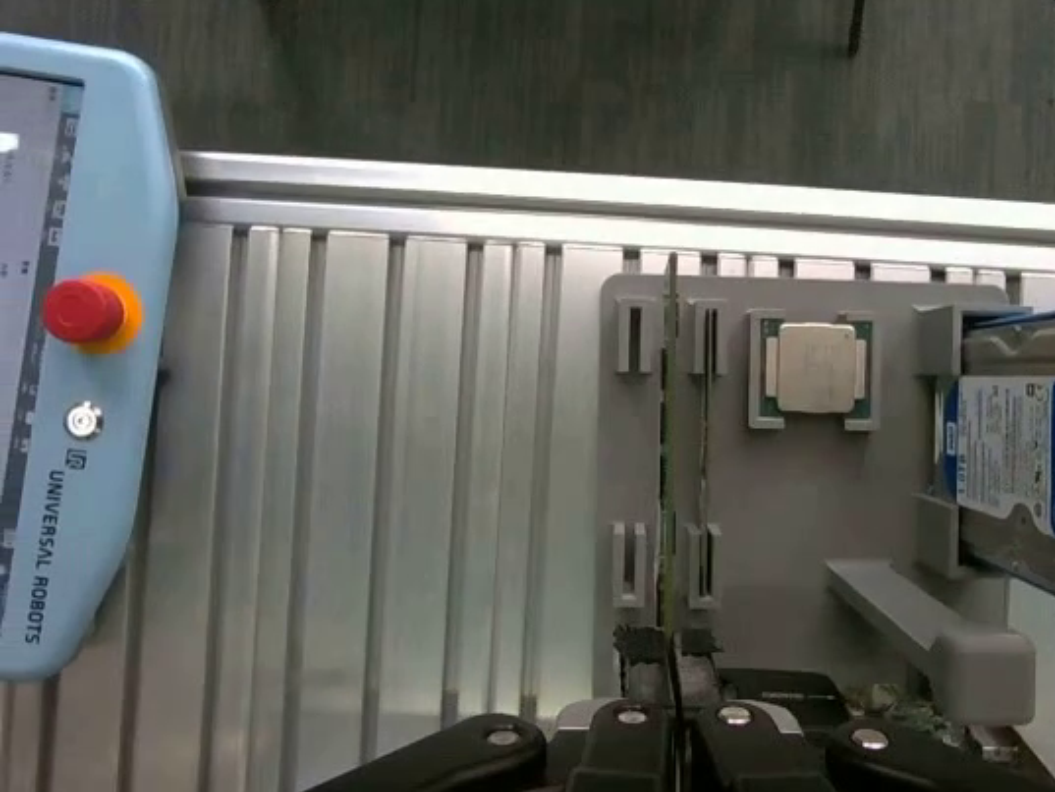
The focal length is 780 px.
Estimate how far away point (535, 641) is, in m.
0.389
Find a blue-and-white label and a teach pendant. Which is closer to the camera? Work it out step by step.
Blue-and-white label: pixel (1032, 474), depth ≈ 29.6 cm
Teach pendant: pixel (59, 356), depth ≈ 35.4 cm
Depths: 29.6 < 35.4
Answer: blue-and-white label
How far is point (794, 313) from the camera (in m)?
0.389
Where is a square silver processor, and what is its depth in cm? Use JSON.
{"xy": [816, 368], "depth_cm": 37.5}
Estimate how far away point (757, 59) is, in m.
1.248
